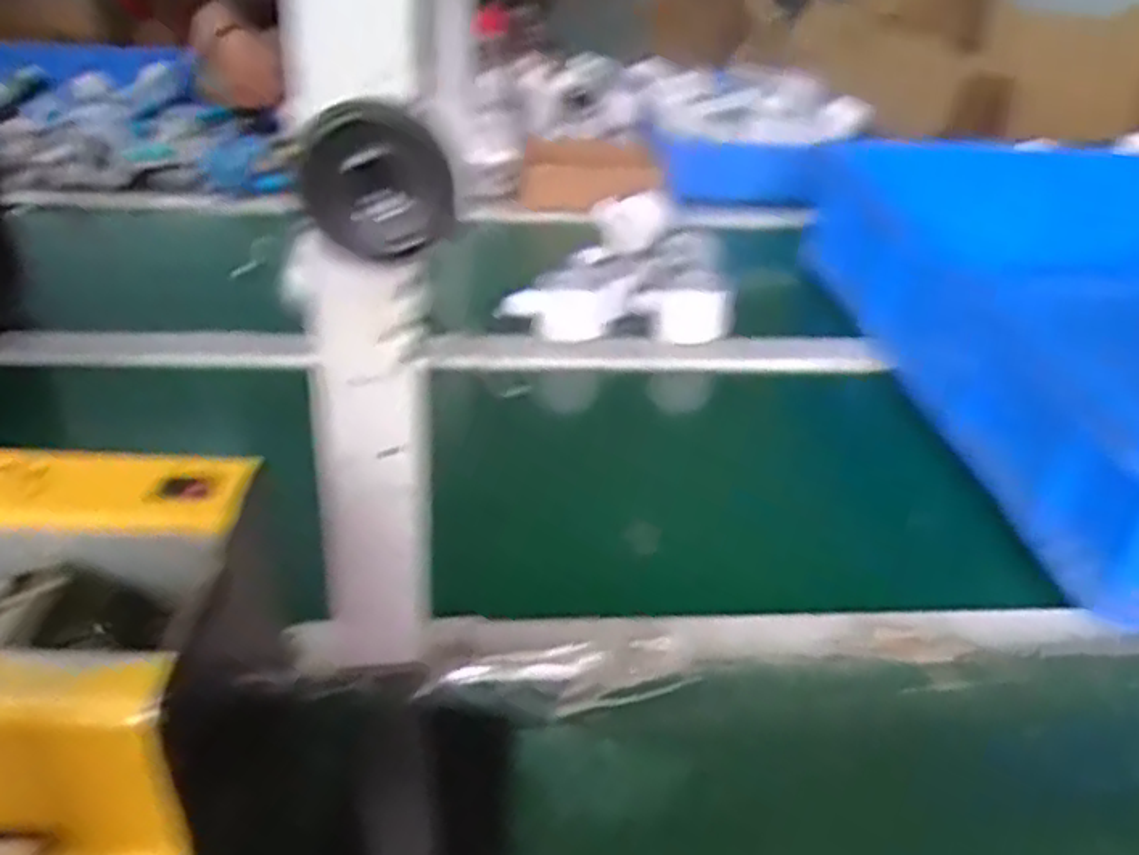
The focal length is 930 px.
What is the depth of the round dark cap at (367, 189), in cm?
30.1
